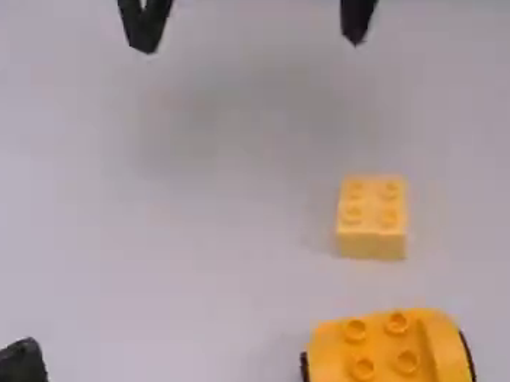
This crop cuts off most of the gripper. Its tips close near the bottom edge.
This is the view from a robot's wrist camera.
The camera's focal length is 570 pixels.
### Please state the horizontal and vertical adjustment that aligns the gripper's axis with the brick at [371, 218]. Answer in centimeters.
Move the gripper 2.2 centimeters right and 6.5 centimeters down.

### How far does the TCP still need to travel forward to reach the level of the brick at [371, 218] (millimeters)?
I'd say 152 millimeters.

